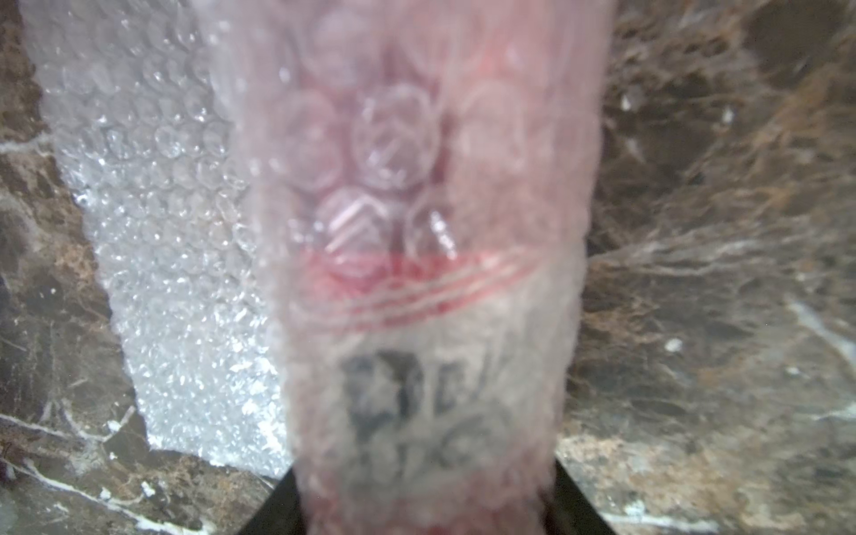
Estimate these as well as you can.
the bubble wrap at (135,116) lateral offset from jaws - left by 10.1 cm
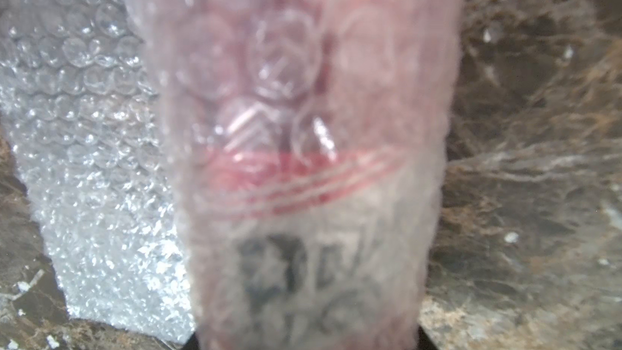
the bubble wrap at (59,72) lateral offset from jaws - left by 10.1 cm
